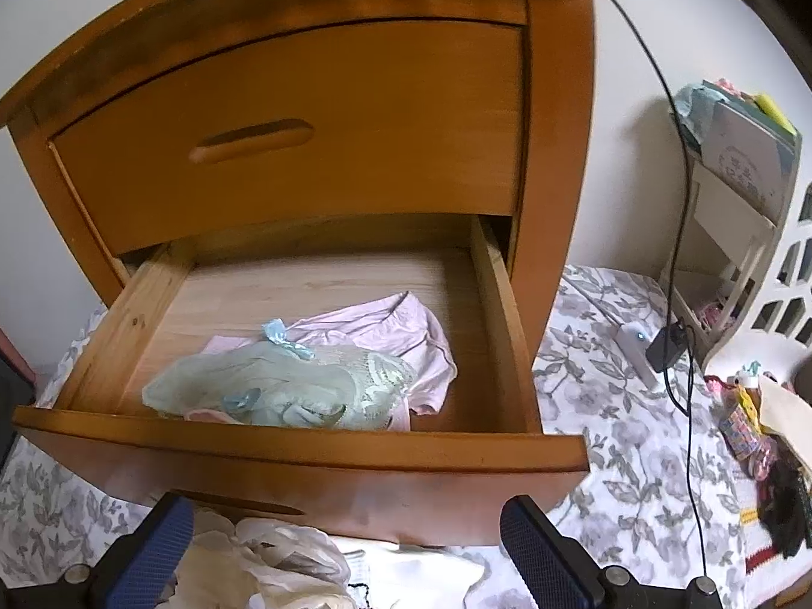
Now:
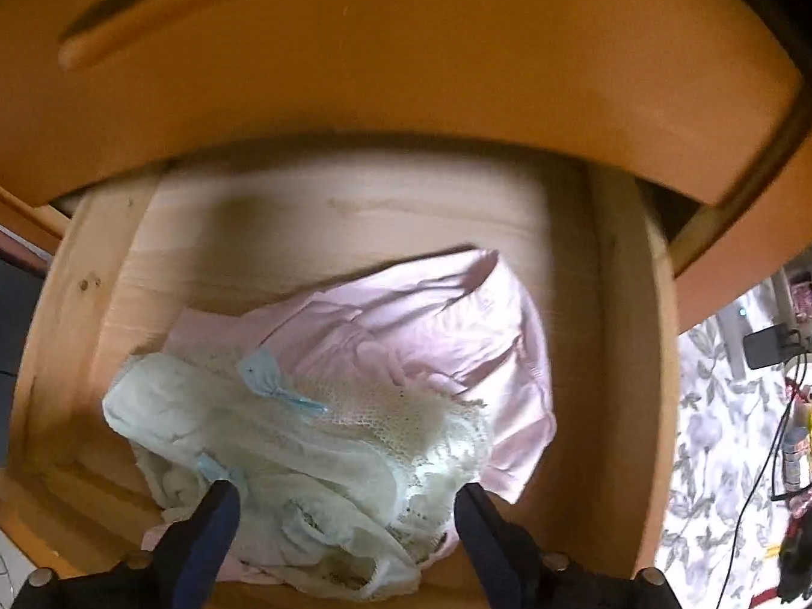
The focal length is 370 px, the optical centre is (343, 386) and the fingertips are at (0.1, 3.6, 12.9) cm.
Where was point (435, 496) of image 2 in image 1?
[381, 403]
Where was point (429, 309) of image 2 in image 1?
[370, 325]
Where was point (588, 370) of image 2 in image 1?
[477, 345]
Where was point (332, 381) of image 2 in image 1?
[315, 345]
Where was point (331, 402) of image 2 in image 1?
[315, 353]
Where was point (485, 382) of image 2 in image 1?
[407, 354]
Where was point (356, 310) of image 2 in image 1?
[325, 328]
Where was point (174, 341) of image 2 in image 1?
[207, 351]
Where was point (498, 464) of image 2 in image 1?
[422, 391]
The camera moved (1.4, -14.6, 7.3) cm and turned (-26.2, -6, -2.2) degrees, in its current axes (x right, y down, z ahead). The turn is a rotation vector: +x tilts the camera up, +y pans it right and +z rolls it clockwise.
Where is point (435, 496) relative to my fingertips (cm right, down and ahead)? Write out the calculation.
In image 1: (381, 403)
Lens distortion: small
With the camera's turn undone = (381, 403) rotated by (26.2, 6, 2.2) degrees = (429, 226)
Disparity in y = 226 − 496 = -270 px
Pixels from centre = 226 − 386 = -160 px
Depth = (focal length × move down − pixels from centre × move ahead) ÷ disparity = (370 × (-14.6) − (-160) × 7.3) ÷ (-270) = (-5402 − (-1168)) ÷ (-270) = -4234 ÷ (-270) = 15.7 cm
Right of the camera ≈ 4.1 cm
Down from the camera ≈ 4.9 cm
From the fingertips = (right, down, depth) − fingertips = (4.1, 4.9, 15.7) − (0.1, 3.6, 12.9) = (4.0, 1.3, 2.8) cm
If I closed now, would that point be between the fingertips? no
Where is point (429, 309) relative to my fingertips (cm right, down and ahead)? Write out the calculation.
In image 1: (370, 325)
Lens distortion: small
With the camera's turn undone = (370, 325) rotated by (26.2, 6, 2.2) degrees = (427, 121)
Disparity in y = 121 − 309 = -188 px
Pixels from centre = 121 − 386 = -265 px
Depth = (focal length × move down − pixels from centre × move ahead) ÷ disparity = (370 × (-14.6) − (-265) × 7.3) ÷ (-188) = (-5402 − (-1934.5)) ÷ (-188) = -3467.5 ÷ (-188) = 18.4 cm
Right of the camera ≈ 4.4 cm
Down from the camera ≈ -4.0 cm
From the fingertips = (right, down, depth) − fingertips = (4.4, -4.0, 18.4) − (0.1, 3.6, 12.9) = (4.3, -7.6, 5.5) cm
If I closed now, would that point be between the fingertips? no
